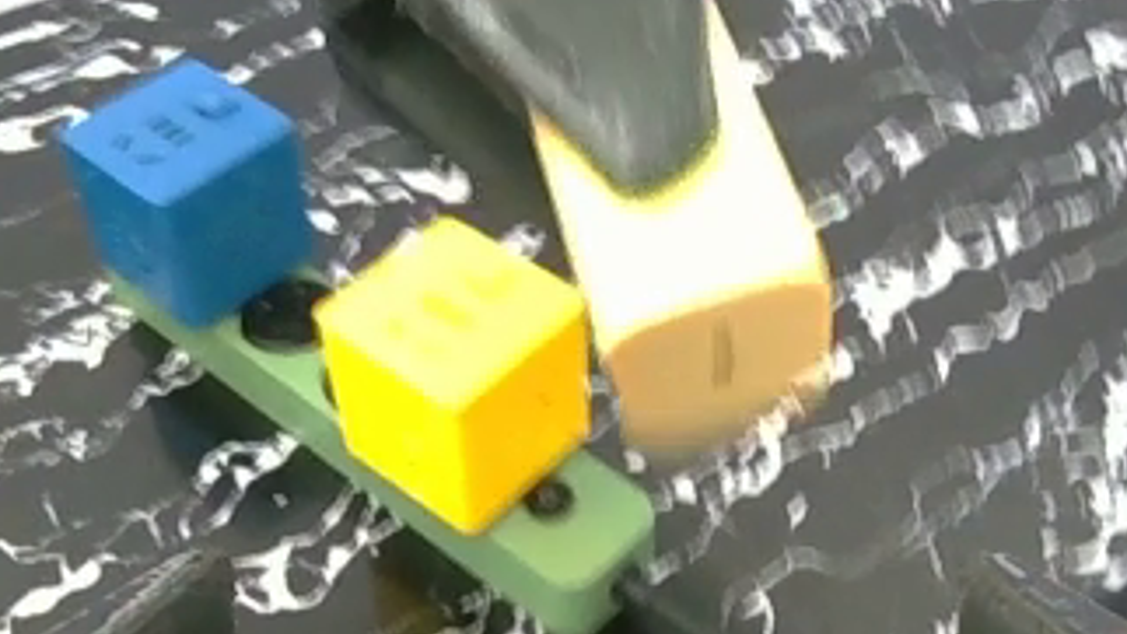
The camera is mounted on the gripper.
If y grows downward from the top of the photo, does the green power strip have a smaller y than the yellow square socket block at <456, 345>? no
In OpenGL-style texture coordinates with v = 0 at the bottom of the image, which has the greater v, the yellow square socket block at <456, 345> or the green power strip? the yellow square socket block
